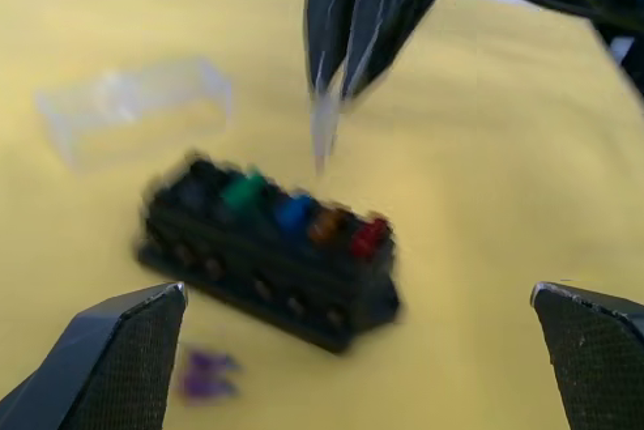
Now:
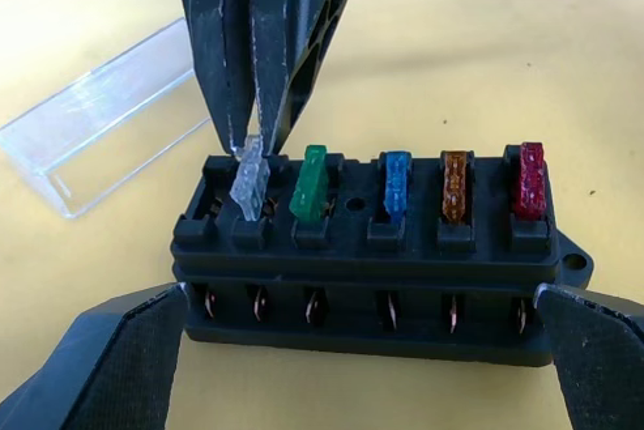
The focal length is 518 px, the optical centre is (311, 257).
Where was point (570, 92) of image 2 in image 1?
[452, 190]
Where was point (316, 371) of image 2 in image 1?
[212, 312]
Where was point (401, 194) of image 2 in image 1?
[295, 209]
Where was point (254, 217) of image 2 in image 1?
[203, 196]
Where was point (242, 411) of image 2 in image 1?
hidden
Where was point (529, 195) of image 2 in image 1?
[369, 230]
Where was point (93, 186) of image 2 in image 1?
[97, 155]
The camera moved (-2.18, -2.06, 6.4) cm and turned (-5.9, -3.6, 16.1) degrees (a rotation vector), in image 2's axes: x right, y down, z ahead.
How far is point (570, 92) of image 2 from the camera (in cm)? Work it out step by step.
In image 1: (452, 190)
Lens distortion: small
With the camera's turn undone = (452, 190) rotated by (5.9, 3.6, -16.1) degrees = (458, 91)
Shift in x = 458 - 570 = -112 px
Pixels from centre = 458 - 311 = 147 px
Depth = (focal length * move right - pixels from centre * move ahead) / shift = (518 * (-2.18) - 147 * 6.4) / (-112) = (-1129.24 - 940.8) / (-112) = -2070.04 / (-112) = 18.5 cm
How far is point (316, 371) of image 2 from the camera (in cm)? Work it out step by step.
In image 1: (212, 312)
Lens distortion: small
With the camera's turn undone = (212, 312) rotated by (5.9, 3.6, -16.1) degrees = (257, 279)
Shift in y = 279 - 371 = -92 px
Pixels from centre = 279 - 257 = 22 px
Depth = (focal length * move down - pixels from centre * move ahead) / shift = (518 * (-2.06) - 22 * 6.4) / (-92) = (-1067.08 - 140.8) / (-92) = -1207.88 / (-92) = 13.1 cm
